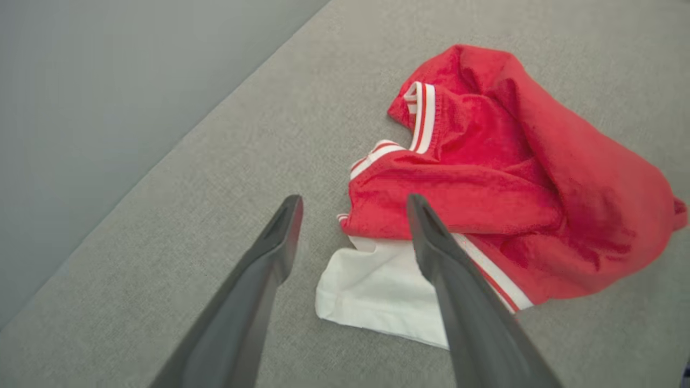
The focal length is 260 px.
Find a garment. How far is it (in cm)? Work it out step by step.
Pixel: (559, 203)
Opposite edges: (388, 112), (608, 285)
Span in pixels = sqrt((608 - 388)^2 + (285 - 112)^2) = 280 px
True span: about 20.2 cm
Distance = focal length * true span / span in pixels = 260 * 20.2 / 280 = 18.8 cm
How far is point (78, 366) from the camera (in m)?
0.199
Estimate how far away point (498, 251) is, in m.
0.184
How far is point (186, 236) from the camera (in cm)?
23.2
